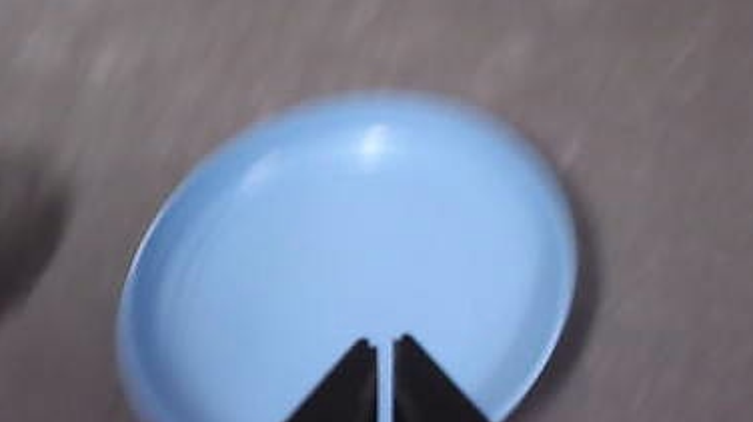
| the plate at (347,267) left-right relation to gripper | Left |
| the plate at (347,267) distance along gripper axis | 27 cm |
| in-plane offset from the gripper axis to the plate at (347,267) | Left: 2 cm and down: 13 cm |
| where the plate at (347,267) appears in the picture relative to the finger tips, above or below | Above |
